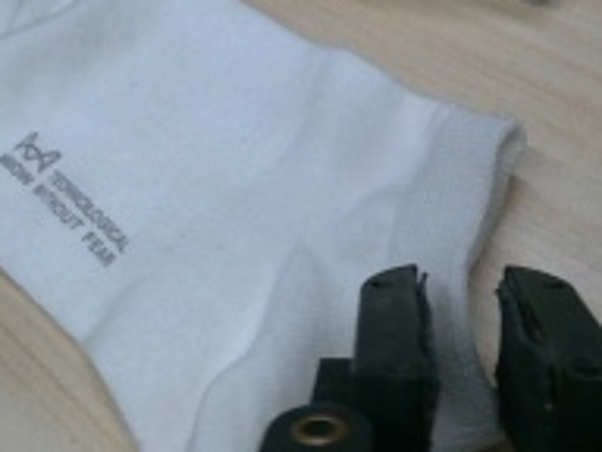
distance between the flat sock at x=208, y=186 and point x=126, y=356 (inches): 1.4
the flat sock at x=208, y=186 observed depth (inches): 5.3
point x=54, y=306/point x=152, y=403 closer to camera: point x=152, y=403
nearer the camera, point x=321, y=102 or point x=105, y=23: point x=321, y=102
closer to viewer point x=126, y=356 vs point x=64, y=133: point x=126, y=356
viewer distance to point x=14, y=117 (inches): 6.6
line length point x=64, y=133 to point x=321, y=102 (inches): 2.4
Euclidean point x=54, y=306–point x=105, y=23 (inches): 2.8
